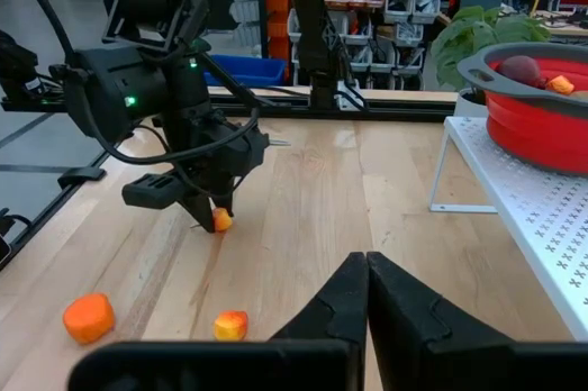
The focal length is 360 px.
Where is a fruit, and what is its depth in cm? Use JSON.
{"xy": [518, 67], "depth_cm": 36.6}
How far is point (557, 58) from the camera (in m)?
0.408
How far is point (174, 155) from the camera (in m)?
0.339
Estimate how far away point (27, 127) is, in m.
2.368
